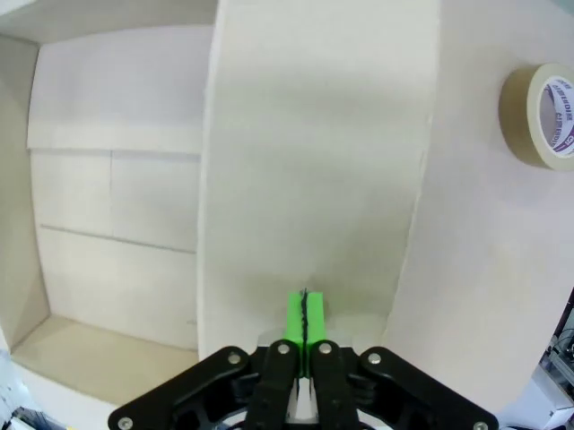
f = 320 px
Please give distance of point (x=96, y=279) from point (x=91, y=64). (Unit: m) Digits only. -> 0.240
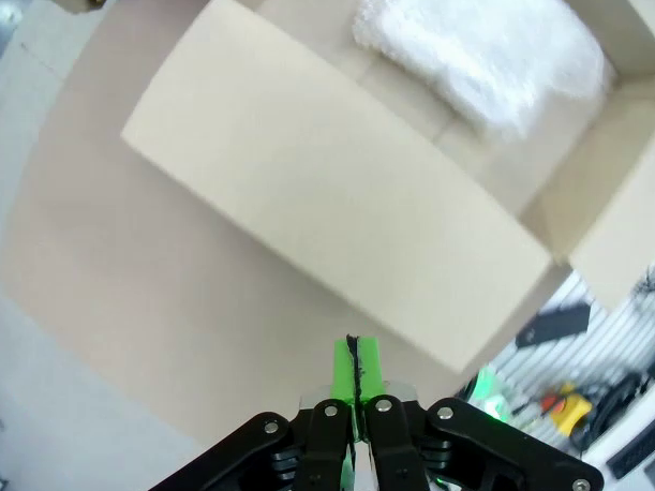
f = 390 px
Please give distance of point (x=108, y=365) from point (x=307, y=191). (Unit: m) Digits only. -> 0.382
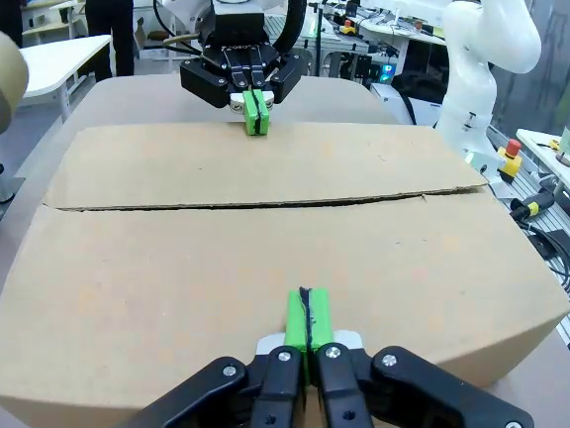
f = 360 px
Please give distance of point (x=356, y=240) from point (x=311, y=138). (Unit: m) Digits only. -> 0.126
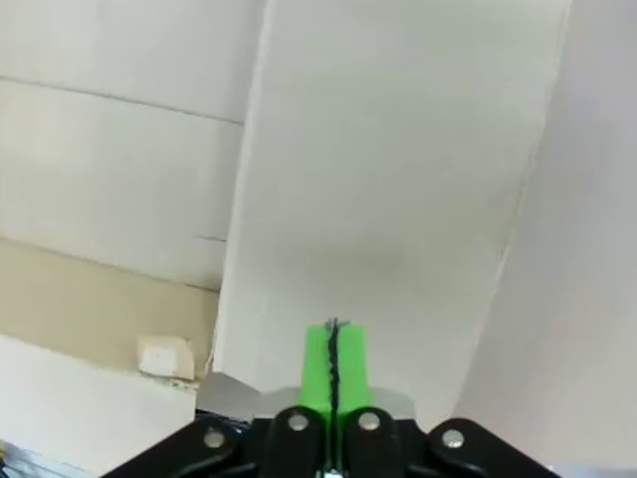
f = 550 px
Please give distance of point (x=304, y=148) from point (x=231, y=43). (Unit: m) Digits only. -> 0.132
